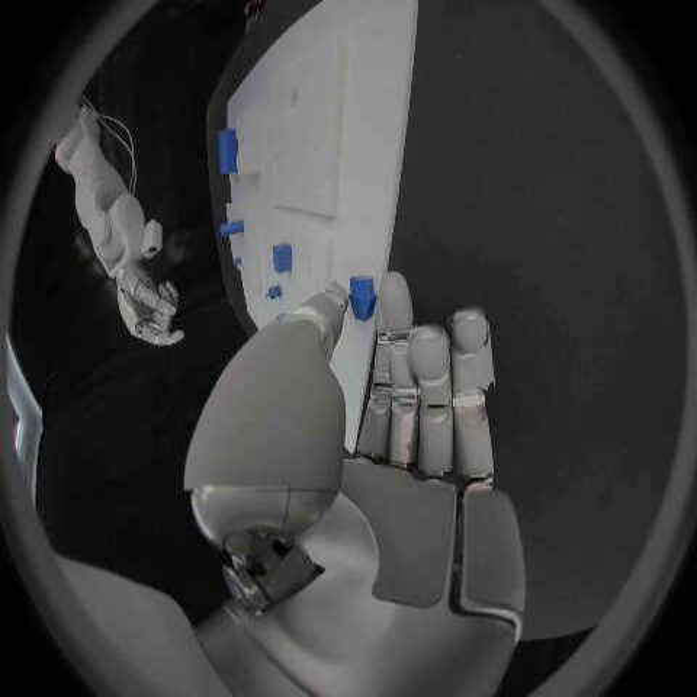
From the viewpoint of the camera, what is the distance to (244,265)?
0.337m

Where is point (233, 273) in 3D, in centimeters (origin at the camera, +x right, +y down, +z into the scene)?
(-36.4, -18.4, 52.8)

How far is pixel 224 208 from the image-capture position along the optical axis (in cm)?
41.4

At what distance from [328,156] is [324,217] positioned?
0.041m

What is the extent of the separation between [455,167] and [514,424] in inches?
5.15

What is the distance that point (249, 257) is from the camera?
30.9 cm

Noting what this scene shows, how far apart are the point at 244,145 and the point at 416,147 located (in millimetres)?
235

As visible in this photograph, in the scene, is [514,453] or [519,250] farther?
[514,453]

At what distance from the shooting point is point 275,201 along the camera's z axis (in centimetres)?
18.7

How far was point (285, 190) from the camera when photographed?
6.62 inches

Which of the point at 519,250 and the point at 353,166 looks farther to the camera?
the point at 353,166

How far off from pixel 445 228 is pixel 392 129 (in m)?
0.058

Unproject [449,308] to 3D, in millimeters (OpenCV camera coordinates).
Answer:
(60, -20, 112)

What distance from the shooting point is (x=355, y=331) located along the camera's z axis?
17.5 cm

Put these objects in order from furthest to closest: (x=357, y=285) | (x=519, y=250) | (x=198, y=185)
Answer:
(x=198, y=185), (x=357, y=285), (x=519, y=250)

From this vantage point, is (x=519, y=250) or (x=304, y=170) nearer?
(x=519, y=250)

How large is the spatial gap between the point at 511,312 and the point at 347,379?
0.159 m

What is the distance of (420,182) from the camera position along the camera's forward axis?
0.314 feet

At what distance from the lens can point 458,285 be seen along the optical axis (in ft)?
0.339

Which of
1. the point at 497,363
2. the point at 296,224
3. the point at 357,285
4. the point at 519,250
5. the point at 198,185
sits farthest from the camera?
the point at 198,185

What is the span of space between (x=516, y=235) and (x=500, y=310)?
33 mm

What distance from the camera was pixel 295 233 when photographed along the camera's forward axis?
0.182 metres

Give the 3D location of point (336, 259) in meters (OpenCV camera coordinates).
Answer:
(-0.013, -0.060, 0.160)
